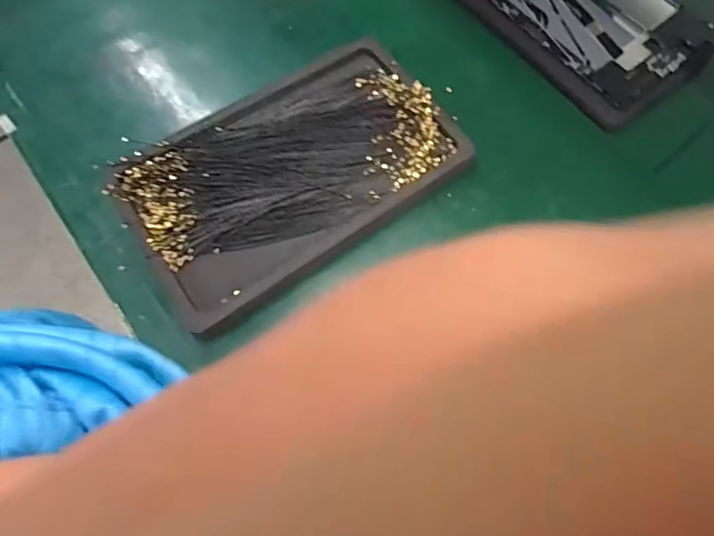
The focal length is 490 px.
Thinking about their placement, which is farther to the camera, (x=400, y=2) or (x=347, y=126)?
(x=400, y=2)

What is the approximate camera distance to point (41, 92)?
0.456 metres

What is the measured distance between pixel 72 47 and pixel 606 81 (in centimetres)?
47.2

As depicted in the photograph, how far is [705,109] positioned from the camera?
38.8cm

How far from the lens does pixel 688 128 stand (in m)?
0.380

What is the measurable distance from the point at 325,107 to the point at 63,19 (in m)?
0.252

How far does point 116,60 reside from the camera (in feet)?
1.484

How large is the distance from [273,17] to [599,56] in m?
0.306

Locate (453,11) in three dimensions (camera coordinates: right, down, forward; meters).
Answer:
(0.091, -0.242, 0.432)

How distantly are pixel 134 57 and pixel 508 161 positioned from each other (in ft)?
1.098

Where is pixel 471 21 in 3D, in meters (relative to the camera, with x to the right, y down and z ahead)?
(0.106, -0.231, 0.426)

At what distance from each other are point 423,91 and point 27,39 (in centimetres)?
34.3

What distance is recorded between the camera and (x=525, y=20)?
1.396ft

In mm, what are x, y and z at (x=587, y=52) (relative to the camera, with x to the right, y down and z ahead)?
(213, -200, 409)

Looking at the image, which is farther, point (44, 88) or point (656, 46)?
point (44, 88)

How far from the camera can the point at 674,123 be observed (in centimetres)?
38.2

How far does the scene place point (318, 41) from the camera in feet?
1.447

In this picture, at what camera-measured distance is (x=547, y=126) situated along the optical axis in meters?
0.389

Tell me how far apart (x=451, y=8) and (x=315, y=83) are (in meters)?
0.151

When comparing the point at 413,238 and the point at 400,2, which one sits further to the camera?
the point at 400,2

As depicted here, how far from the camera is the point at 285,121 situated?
1.309ft
